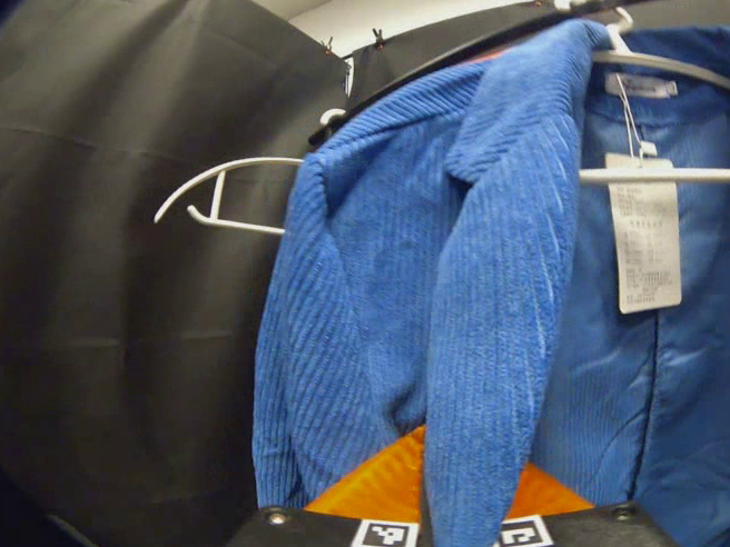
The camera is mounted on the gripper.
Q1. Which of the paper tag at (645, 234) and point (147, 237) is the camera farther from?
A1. Point (147, 237)

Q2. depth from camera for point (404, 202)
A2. 15.1 centimetres

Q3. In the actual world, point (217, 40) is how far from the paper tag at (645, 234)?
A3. 94.6 centimetres

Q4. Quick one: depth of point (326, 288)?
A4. 13.6 centimetres

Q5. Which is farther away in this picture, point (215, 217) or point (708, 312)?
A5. Point (215, 217)

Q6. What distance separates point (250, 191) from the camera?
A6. 75.0 centimetres

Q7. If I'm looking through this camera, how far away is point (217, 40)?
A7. 63.3 centimetres

